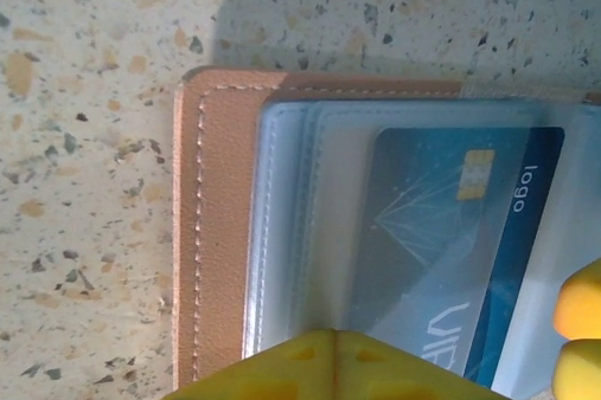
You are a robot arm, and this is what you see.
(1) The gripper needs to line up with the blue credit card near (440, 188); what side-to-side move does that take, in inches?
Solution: About 0.8in to the right, I think.
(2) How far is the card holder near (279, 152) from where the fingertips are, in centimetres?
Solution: The gap is 4.5cm.
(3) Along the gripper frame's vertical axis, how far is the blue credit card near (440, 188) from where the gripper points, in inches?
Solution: Go 1.2in up.
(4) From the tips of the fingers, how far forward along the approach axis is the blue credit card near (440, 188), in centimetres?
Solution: About 1.7cm.
